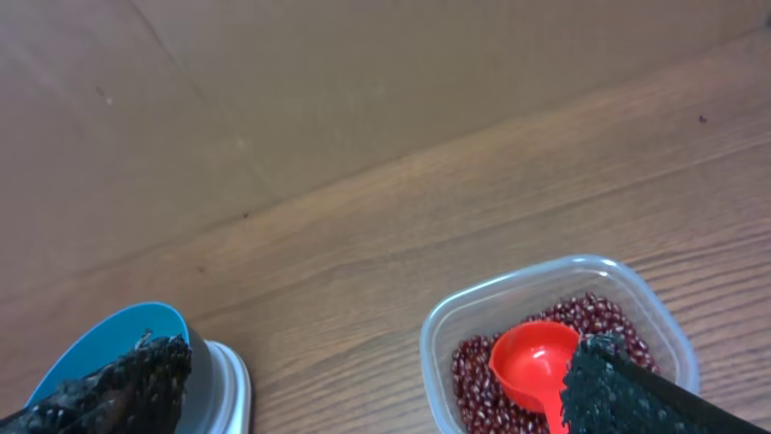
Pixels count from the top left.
Which way to the bowl near column 488, row 308 from the tool tip, left or right? Answer in JSON. Answer: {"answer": "right"}
Which way to the scoop near column 534, row 349 from the tool tip, left or right? Answer in JSON. Answer: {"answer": "right"}
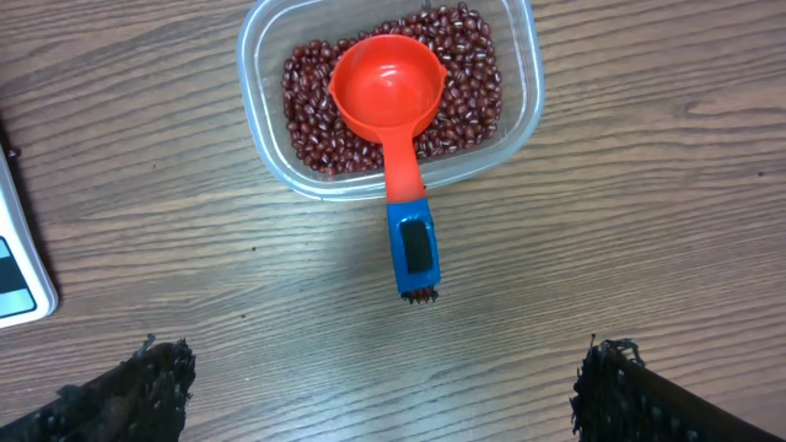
Which way to the bowl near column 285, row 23 from the tool tip, left or right? Answer in JSON. Answer: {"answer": "left"}
Which way to the scale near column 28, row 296 from the tool tip, left or right? Answer in JSON. Answer: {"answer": "left"}
